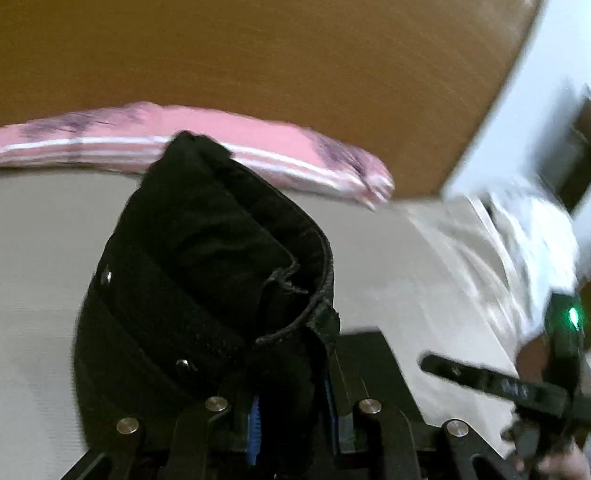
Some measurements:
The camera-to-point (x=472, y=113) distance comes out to 73.8 cm.
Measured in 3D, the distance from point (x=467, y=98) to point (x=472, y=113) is 6.5 cm.
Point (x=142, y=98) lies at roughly 51.3 cm from the camera.
